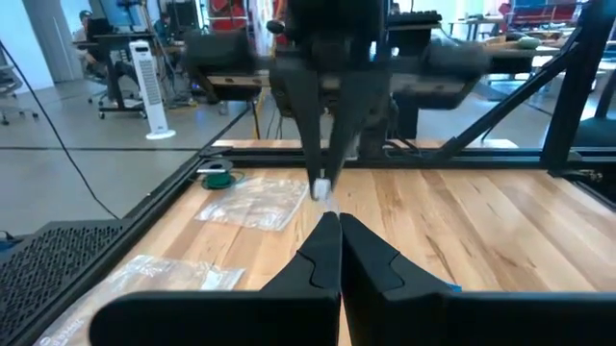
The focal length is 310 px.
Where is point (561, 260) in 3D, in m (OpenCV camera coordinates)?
(0.318, 0.108, 0.391)

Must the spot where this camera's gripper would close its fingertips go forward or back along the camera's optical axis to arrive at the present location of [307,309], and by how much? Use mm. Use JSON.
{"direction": "back", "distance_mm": 75}

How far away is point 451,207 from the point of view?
0.51m

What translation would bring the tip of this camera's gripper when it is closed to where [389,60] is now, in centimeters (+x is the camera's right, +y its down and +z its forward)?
(3.9, -9.2, 8.5)

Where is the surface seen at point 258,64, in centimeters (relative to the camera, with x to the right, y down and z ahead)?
(-3.4, -7.3, 20.5)

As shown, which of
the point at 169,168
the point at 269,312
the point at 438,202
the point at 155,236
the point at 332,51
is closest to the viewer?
the point at 269,312

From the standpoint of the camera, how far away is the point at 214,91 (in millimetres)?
228

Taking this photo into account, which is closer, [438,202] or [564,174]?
[438,202]

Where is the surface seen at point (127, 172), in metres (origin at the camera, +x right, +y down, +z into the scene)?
(-1.450, -0.027, 2.454)

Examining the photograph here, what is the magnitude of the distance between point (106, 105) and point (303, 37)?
4876 millimetres

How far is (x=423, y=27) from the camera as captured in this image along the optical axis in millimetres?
865

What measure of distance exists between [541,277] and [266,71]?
0.39 meters

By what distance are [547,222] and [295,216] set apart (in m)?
0.38

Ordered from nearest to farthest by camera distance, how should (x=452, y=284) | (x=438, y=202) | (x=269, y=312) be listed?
(x=269, y=312) → (x=452, y=284) → (x=438, y=202)

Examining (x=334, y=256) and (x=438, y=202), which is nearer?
(x=334, y=256)

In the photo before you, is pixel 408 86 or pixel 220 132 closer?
pixel 408 86

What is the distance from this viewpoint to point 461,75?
0.619 feet

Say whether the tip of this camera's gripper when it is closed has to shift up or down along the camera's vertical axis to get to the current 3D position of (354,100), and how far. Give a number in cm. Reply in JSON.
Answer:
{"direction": "up", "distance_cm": 6.5}

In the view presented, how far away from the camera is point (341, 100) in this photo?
18.9 cm

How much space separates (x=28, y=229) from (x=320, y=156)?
229.2 cm

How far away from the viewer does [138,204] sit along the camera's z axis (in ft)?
6.54

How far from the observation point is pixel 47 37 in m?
4.33

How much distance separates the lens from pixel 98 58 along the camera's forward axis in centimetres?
353.4

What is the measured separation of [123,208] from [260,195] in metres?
1.77

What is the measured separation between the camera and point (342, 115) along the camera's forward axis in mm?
187

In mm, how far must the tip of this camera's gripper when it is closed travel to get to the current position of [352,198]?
443

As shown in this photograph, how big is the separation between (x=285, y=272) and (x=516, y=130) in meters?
3.33
